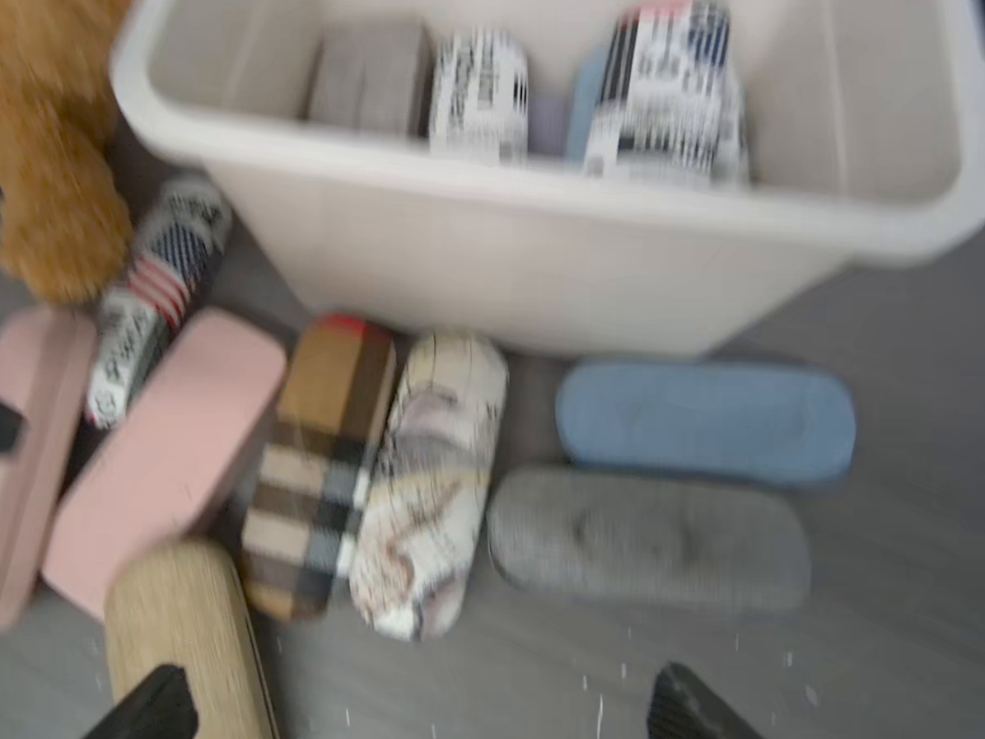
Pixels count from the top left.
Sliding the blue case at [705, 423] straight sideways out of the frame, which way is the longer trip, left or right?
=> Left
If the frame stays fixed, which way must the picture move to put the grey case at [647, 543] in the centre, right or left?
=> Left
